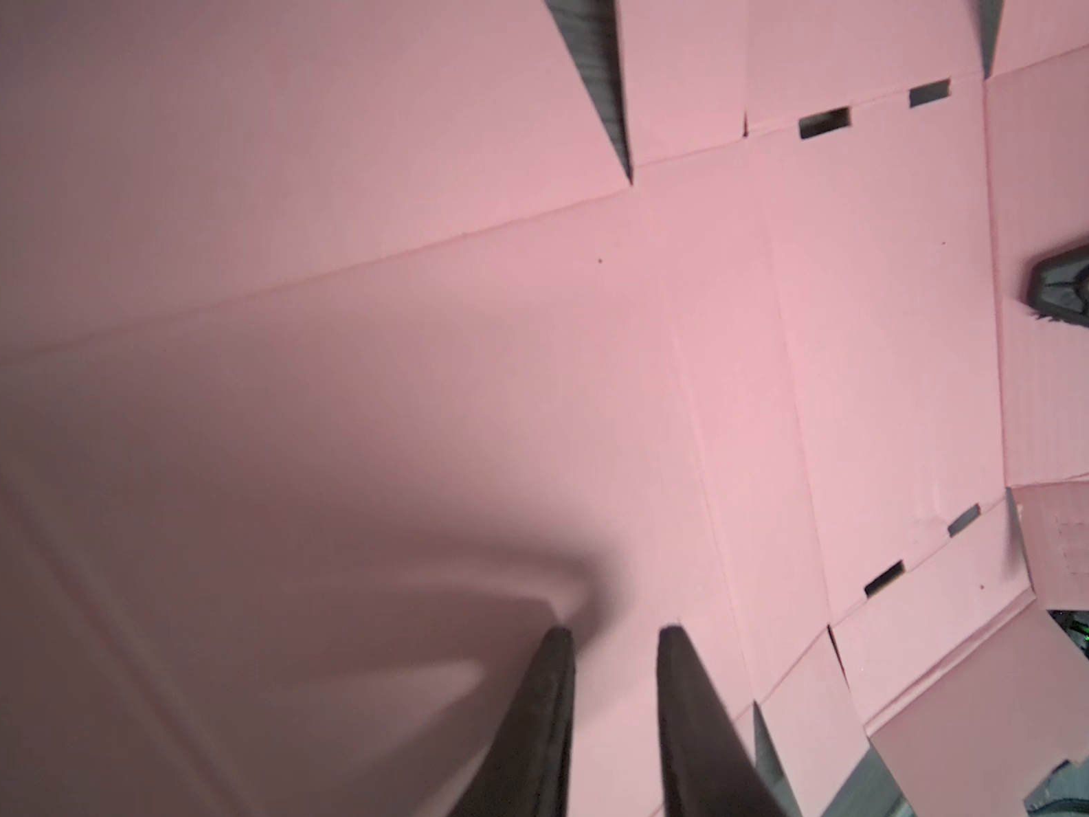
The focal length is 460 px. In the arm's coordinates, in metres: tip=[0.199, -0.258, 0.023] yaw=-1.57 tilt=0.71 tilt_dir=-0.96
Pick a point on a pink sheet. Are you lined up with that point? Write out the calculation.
Pink sheet: pixel (180, 156)
Where the gripper would land if lowered straight down: (583, 634)
Offset right in the picture ≈ -0.061 m
Offset up in the picture ≈ 0.083 m
Picture right, in the arm's axes = (cos(yaw), sin(yaw)) = (cos(-1.57), sin(-1.57)) = (0.001, -1.000)
Picture up, in the arm's axes = (-sin(yaw), cos(yaw)) = (1.000, 0.001)
Move = offset right × picture right + offset up × picture up = -0.061 × (0.001, -1.000) + 0.083 × (1.000, 0.001) = (0.083, 0.061) m
New position = tip + move = (0.199, -0.258) + (0.083, 0.061) = (0.282, -0.197) m
Distance to move = √(0.083² + 0.061²) = 0.103 m
Lined up (within 0.02 m)? 0.103 ≥ 0.02, so no
